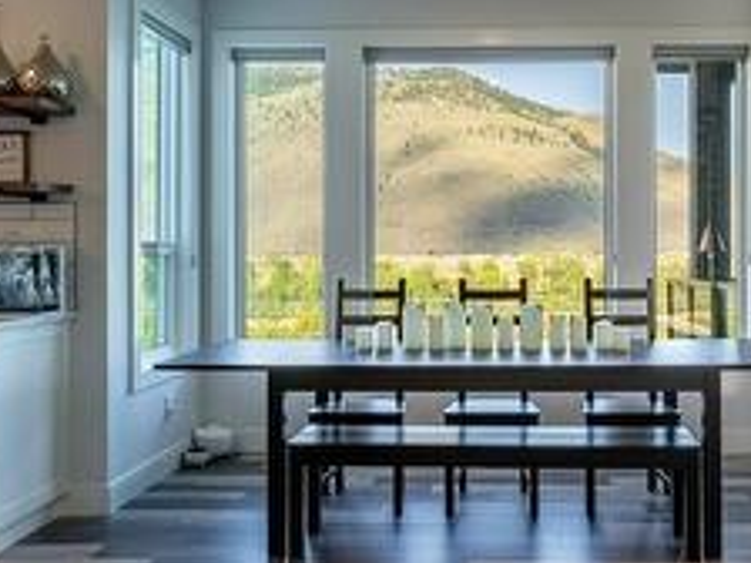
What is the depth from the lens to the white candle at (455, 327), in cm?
390.0
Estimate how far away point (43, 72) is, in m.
4.13
